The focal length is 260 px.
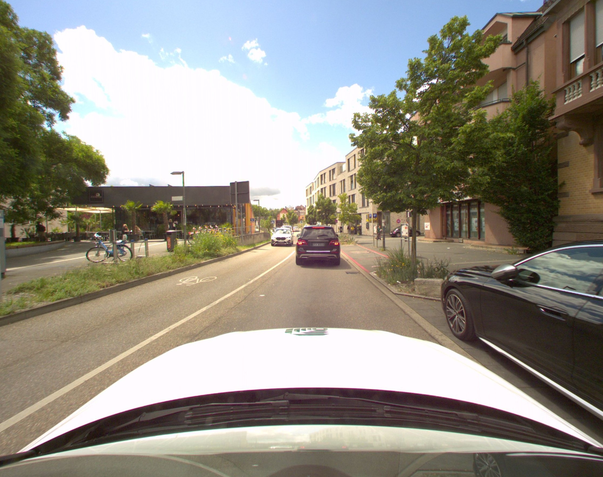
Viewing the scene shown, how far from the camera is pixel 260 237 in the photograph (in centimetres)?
2668

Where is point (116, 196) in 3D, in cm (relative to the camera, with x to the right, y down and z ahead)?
(-1499, -338, 2115)

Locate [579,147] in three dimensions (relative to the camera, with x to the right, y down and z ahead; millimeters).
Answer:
(9539, -3064, 8808)

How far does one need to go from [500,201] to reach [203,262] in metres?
13.3

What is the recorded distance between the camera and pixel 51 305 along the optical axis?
529cm

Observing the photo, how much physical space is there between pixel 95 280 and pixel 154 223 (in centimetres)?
3080

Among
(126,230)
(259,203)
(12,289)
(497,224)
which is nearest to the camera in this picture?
(12,289)

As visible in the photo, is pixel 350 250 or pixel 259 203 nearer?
pixel 350 250

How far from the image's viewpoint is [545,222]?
10.3m

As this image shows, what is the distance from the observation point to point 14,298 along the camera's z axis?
5338 mm

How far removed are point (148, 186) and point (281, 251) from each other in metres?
13.1

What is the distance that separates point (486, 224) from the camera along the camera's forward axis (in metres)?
15.4

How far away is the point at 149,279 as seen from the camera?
7.86 metres

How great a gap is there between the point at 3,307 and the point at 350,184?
45.6 meters

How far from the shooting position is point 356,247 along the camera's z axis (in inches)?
748

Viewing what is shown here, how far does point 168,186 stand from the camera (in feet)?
72.0

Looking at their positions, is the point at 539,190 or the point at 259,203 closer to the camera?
the point at 539,190

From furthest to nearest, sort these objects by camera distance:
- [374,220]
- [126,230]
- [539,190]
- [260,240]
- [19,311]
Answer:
[374,220], [260,240], [126,230], [539,190], [19,311]

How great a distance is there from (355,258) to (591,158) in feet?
29.7

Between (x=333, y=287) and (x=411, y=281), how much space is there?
6.40 feet

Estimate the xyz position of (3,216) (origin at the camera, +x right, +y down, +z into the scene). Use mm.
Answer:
(-5765, -417, 5083)

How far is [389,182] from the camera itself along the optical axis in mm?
6976
